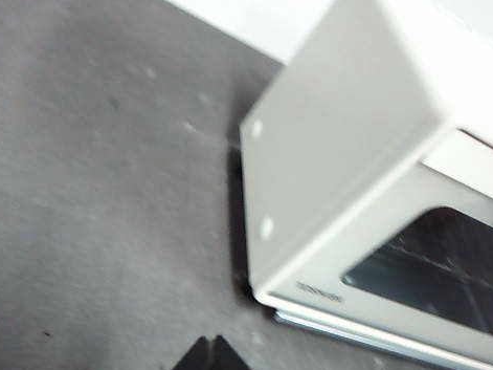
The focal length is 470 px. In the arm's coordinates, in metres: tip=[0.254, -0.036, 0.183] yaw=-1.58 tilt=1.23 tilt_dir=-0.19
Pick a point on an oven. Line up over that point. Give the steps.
Oven: pixel (371, 182)
Where the gripper would land: below the image
Error right in the image ~ 0.102 m
Error up in the image ~ 0.144 m
Image right, in the arm's axes = (cos(yaw), sin(yaw)) = (cos(-1.58), sin(-1.58)) = (-0.009, -1.000)
Image up, in the arm's axes = (-sin(yaw), cos(yaw)) = (1.000, -0.009)
Move = error right * image right + error up * image up = 0.102 * (-0.009, -1.000) + 0.144 * (1.000, -0.009) = (0.143, -0.103) m
Goal = tip + move = (0.254, -0.036) + (0.143, -0.103) = (0.397, -0.139) m
Distance to move = sqrt(0.143**2 + (-0.103)**2) = 0.176 m
Lined up before moving (within 0.02 m)? 0.176 >= 0.02, so no
